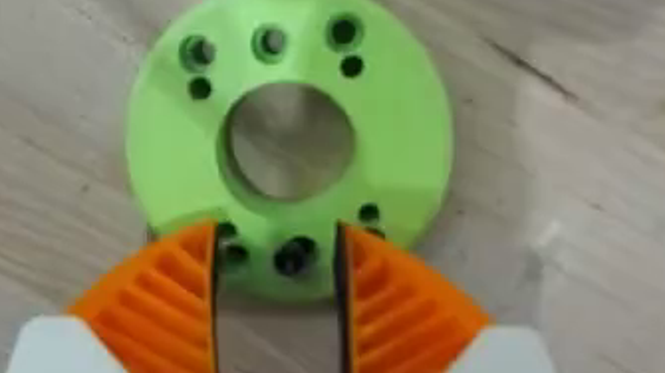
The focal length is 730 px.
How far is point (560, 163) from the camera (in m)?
0.216
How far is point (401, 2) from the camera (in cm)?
20.8
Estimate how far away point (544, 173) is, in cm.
21.7
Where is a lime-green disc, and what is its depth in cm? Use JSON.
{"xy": [280, 30], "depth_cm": 19.6}
